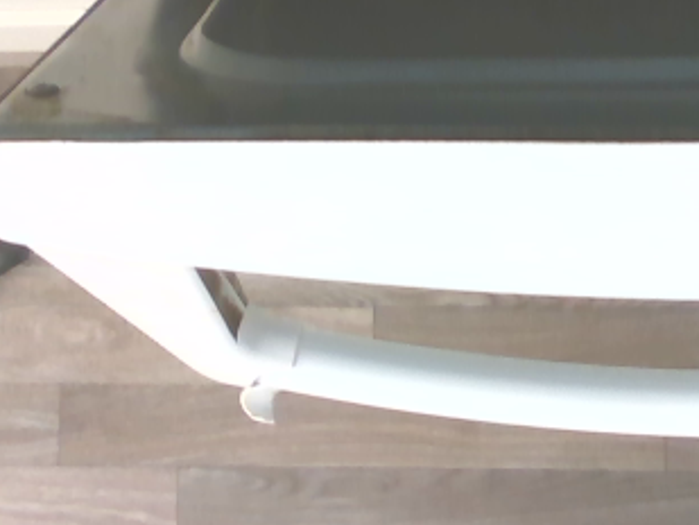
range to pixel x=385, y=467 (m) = 1.11
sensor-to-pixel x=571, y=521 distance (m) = 1.09
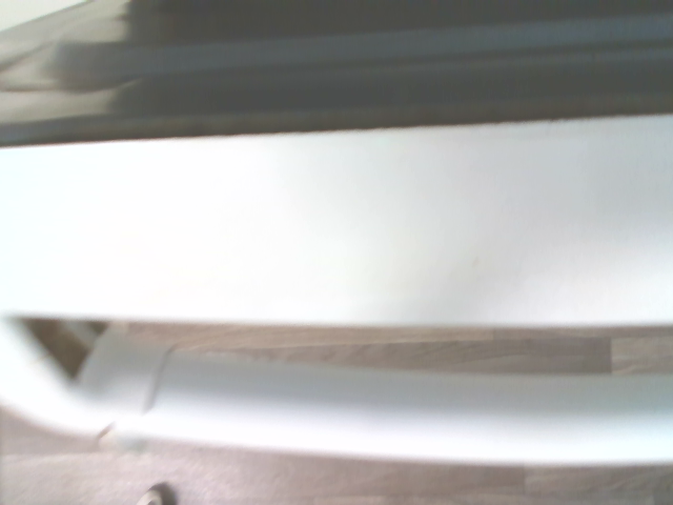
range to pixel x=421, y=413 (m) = 0.18
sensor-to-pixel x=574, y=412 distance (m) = 0.18
